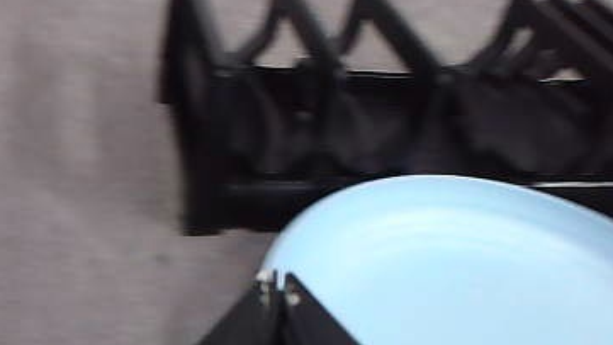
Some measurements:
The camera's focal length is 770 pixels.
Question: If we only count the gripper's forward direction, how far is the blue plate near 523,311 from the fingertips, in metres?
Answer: 0.159 metres.

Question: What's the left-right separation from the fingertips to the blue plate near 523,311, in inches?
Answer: Right: 4.0 inches.

